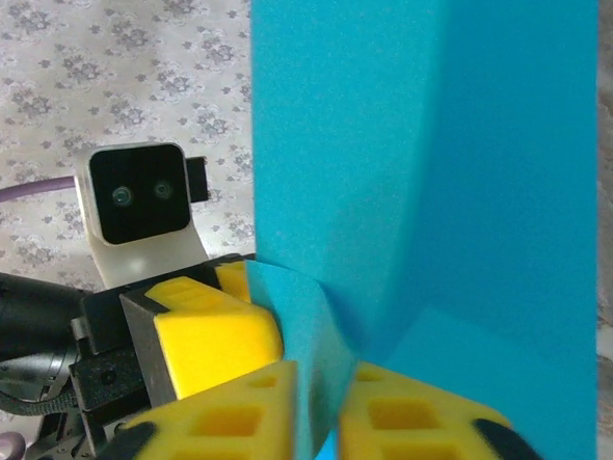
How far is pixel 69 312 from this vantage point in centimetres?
22.5

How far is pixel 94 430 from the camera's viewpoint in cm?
16.2

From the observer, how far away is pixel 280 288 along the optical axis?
0.126 m

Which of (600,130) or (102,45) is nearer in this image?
(600,130)

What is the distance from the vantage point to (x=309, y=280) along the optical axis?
117 mm

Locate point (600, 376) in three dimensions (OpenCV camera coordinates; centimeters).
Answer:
(14.6, 7.3, 19.9)

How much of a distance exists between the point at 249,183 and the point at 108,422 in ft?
1.798

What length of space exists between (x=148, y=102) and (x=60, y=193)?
0.624 ft

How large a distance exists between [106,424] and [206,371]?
7.5cm

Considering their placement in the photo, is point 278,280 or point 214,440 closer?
point 214,440

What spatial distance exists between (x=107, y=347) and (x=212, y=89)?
55.3cm

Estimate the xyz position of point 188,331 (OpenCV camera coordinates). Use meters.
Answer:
(-0.036, 0.031, 0.125)

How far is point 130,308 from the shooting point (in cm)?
14.5

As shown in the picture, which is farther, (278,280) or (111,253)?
(111,253)

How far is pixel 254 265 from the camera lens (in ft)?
0.448

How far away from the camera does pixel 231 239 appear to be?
703mm

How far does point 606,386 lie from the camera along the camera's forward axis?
0.196m
